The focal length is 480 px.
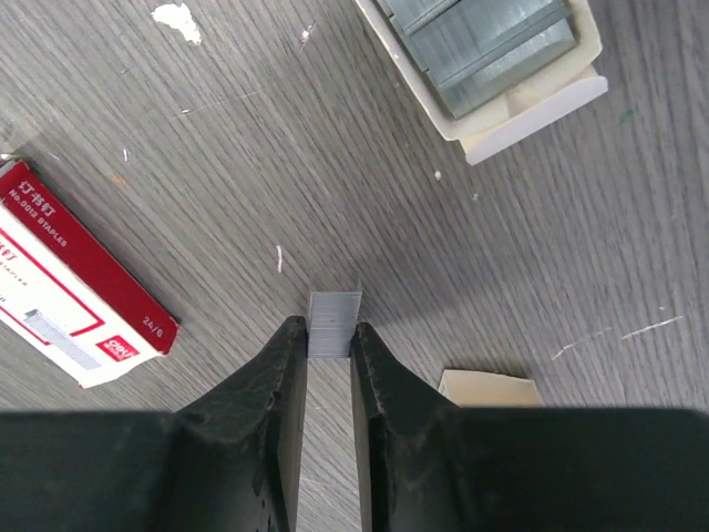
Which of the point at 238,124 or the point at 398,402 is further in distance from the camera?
the point at 238,124

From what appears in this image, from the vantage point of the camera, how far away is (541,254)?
133 millimetres

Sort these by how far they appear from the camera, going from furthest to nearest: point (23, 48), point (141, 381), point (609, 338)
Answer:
1. point (141, 381)
2. point (609, 338)
3. point (23, 48)

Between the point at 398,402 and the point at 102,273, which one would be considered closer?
the point at 398,402

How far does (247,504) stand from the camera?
5.7cm

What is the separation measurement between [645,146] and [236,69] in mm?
95

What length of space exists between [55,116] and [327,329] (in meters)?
0.09

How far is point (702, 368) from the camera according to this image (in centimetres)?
15.8

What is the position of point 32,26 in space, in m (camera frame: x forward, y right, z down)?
(0.102, -0.070, -0.053)

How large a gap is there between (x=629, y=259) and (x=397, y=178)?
0.07m

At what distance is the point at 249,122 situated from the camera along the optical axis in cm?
11.4

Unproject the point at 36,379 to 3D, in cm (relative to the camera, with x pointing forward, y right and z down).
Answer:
(18.3, -12.6, 4.5)

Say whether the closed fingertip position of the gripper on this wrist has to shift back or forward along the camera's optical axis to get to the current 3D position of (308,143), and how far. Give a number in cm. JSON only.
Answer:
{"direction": "back", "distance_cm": 3.2}

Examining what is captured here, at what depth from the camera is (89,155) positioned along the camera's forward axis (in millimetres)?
121

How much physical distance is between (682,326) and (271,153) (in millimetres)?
132

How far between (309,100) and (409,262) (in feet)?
0.17

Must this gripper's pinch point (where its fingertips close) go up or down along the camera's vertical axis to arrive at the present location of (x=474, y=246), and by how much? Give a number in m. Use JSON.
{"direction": "up", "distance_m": 0.025}

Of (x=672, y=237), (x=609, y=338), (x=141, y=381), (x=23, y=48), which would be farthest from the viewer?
(x=141, y=381)

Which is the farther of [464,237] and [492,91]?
[464,237]

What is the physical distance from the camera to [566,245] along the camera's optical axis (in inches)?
5.15

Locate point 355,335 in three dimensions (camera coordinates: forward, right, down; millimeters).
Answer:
(126, 0, 18)

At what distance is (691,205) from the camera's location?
121 millimetres

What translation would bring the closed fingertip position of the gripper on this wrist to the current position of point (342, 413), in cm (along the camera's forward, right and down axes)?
(3.6, 0.4, 3.7)

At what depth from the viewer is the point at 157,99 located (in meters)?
0.11

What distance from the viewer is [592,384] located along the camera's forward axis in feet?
0.54

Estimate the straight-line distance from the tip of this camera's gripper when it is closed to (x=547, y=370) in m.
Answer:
0.08

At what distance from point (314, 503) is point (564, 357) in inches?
5.72
